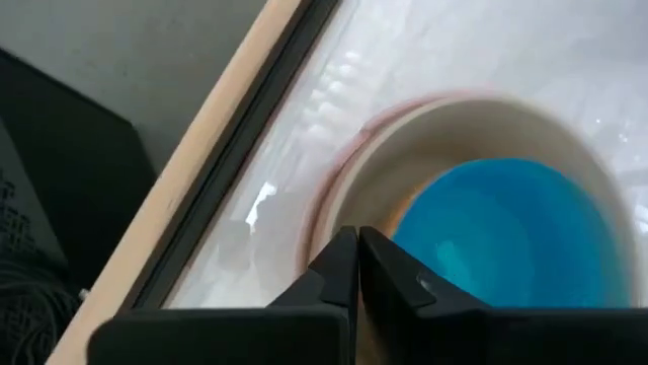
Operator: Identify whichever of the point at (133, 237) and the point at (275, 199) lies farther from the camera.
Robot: The point at (275, 199)
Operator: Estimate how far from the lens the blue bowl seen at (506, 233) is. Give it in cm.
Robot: 16 cm
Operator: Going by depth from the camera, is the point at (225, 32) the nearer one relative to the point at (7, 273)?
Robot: No
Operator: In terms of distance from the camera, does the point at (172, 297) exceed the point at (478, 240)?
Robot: Yes
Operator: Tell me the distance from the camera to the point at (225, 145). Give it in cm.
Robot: 19 cm
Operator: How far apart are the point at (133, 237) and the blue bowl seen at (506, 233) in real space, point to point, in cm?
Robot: 20 cm
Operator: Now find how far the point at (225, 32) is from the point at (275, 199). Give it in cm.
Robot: 96 cm
